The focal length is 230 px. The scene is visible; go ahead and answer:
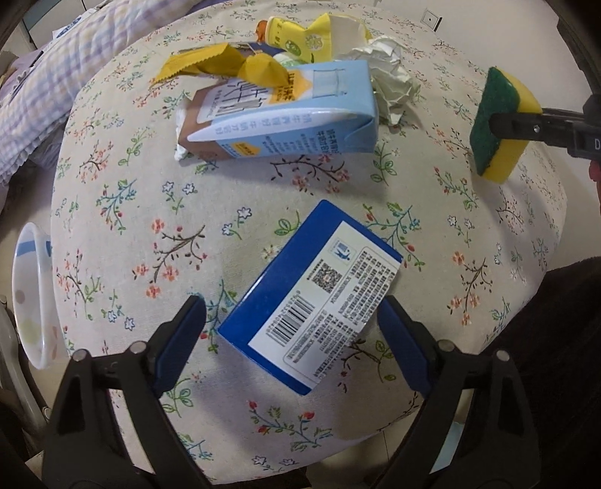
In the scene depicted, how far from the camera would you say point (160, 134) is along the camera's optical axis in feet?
0.546

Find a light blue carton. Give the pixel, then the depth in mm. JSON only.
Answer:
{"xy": [285, 116], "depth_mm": 106}

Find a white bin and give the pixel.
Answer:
(29, 301)

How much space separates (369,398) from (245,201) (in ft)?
0.489

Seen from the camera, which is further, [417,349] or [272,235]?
[272,235]

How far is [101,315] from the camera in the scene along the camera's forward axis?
0.399 ft

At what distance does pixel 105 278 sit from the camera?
5.10 inches

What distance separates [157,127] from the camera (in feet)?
0.555

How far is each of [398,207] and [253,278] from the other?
10.9cm

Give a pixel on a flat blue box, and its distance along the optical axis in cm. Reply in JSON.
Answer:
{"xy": [311, 301], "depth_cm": 10.7}

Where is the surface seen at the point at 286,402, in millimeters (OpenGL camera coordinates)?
(-3, -96, -111)

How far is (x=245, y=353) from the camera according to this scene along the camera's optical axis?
99mm

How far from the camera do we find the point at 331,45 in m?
0.129

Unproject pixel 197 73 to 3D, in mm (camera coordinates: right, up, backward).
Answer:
(-62, 108, -115)

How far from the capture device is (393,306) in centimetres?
9.6

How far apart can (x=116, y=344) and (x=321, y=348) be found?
0.464ft

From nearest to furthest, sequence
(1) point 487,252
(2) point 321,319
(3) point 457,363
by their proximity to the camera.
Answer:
(3) point 457,363 → (2) point 321,319 → (1) point 487,252

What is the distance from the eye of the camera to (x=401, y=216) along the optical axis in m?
0.148

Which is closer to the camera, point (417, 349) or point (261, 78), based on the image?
point (417, 349)

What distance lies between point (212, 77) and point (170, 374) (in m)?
0.253
